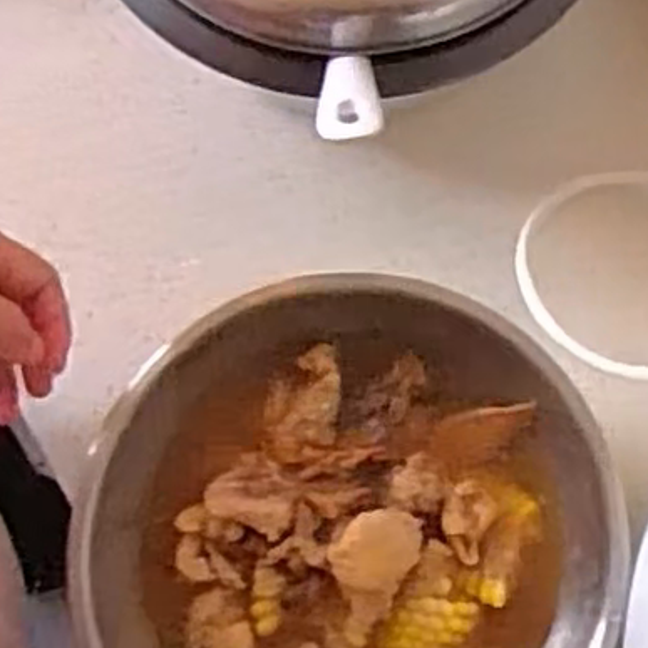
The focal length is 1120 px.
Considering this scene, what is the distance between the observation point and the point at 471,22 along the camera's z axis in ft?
1.469

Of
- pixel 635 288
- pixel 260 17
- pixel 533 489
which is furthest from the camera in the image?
pixel 635 288

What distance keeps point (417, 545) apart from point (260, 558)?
0.226 ft

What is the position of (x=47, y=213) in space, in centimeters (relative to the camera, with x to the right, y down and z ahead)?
(-13.9, -5.7, 58.0)

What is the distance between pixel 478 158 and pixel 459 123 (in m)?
0.029

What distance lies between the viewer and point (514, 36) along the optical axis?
0.460 meters

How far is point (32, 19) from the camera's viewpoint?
1.980 feet

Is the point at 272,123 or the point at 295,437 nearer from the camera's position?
the point at 295,437

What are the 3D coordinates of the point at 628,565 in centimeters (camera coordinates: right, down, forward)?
(12.5, 9.8, 45.4)

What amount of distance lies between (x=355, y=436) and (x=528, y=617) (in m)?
0.111

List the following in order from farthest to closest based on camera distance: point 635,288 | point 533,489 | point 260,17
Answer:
point 635,288
point 533,489
point 260,17

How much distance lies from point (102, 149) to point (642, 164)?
27.8 cm

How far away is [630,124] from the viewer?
1.874ft

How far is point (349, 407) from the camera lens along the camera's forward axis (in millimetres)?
504

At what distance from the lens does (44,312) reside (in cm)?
48.0

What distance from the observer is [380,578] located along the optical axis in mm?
464

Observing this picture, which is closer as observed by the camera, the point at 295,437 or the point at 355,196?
the point at 295,437

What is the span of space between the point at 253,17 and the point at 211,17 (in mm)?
18

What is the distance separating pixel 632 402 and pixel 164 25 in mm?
277

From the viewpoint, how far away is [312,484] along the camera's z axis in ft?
1.641

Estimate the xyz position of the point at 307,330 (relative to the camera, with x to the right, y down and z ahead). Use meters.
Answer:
(-0.007, 0.003, 0.512)

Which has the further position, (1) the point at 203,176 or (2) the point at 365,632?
(1) the point at 203,176

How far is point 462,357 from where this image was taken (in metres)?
0.518
